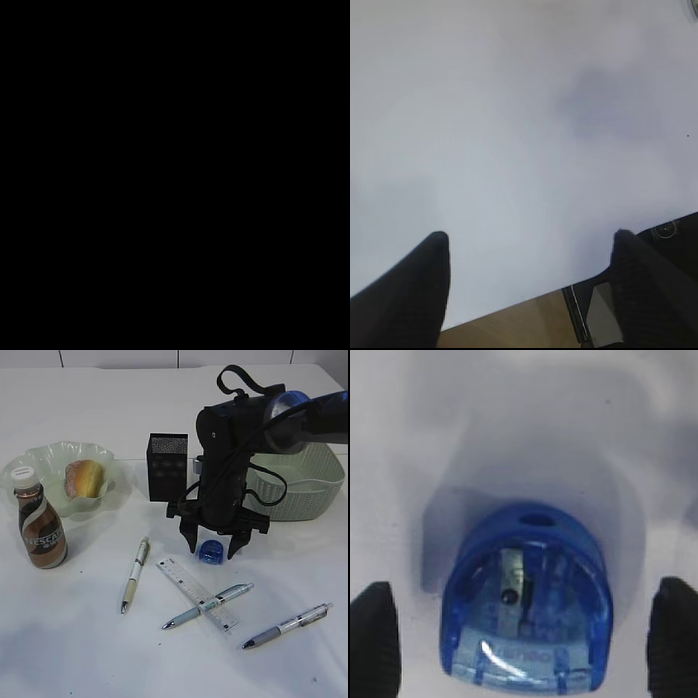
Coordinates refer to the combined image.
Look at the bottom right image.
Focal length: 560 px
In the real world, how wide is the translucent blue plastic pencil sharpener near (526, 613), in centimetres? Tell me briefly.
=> Probably around 3.5 centimetres.
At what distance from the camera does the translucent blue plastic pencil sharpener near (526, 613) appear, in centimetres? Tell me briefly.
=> 12.0 centimetres or so.
